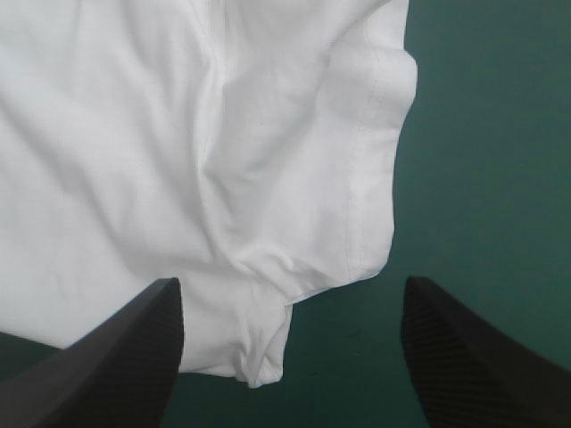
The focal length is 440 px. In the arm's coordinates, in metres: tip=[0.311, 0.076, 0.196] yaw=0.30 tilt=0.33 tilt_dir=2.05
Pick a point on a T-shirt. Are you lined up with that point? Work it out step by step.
T-shirt: pixel (178, 135)
Spot straight below the gripper: (299, 247)
Offset right in the picture ≈ -0.065 m
Offset up in the picture ≈ 0.058 m
Picture right, in the arm's axes = (cos(yaw), sin(yaw)) = (cos(0.30), sin(0.30)) = (0.955, 0.296)
Picture up, in the arm's axes = (-sin(yaw), cos(yaw)) = (-0.296, 0.955)
Move = offset right × picture right + offset up × picture up = -0.065 × (0.955, 0.296) + 0.058 × (-0.296, 0.955) = (-0.079, 0.036) m
New position = tip + move = (0.311, 0.076) + (-0.079, 0.036) = (0.232, 0.112) m
Distance to move = √((-0.079)² + 0.036²) = 0.087 m
Lined up (within 0.02 m)? 0.087 ≥ 0.02, so no
